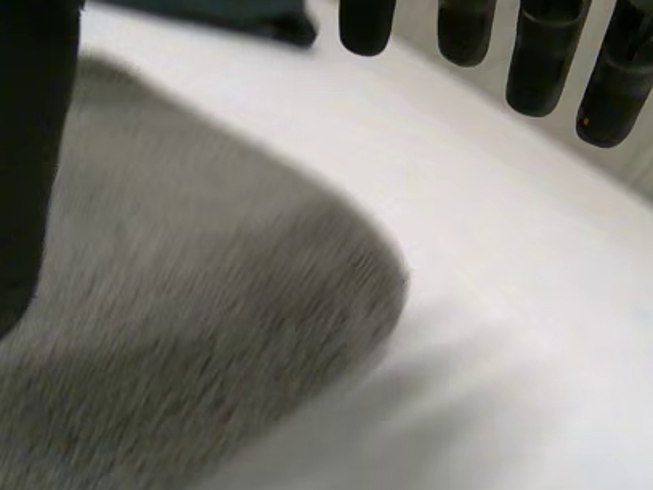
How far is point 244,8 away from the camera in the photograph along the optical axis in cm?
53.3

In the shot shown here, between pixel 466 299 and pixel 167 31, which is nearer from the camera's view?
pixel 466 299

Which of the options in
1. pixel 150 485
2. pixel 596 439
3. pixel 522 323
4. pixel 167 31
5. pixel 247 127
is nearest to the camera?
pixel 150 485

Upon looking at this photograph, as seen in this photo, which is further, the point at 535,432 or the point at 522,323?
the point at 522,323

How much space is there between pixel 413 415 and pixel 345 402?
0.027m

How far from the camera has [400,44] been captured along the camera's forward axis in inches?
31.42

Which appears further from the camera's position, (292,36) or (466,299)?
(292,36)

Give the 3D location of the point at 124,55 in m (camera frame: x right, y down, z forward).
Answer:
(-0.130, -0.122, 0.418)

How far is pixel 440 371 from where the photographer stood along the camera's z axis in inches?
10.21

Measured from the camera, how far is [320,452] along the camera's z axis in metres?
0.202

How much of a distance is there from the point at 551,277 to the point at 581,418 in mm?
123

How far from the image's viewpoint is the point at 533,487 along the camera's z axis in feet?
0.730

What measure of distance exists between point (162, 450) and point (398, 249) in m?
0.184

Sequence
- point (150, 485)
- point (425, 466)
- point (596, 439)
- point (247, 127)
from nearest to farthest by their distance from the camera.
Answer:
point (150, 485) → point (425, 466) → point (596, 439) → point (247, 127)

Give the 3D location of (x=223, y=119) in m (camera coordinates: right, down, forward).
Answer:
(-0.062, -0.075, 0.389)

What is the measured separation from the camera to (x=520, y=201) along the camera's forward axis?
1.525 feet

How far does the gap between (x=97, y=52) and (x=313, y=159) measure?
15.4 cm

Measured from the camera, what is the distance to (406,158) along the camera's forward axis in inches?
17.66

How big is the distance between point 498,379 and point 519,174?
291 mm

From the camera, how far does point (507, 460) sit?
230 millimetres

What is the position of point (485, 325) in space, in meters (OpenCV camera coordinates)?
(0.077, 0.039, 0.302)

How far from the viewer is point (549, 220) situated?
454 mm

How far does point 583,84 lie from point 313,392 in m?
0.548
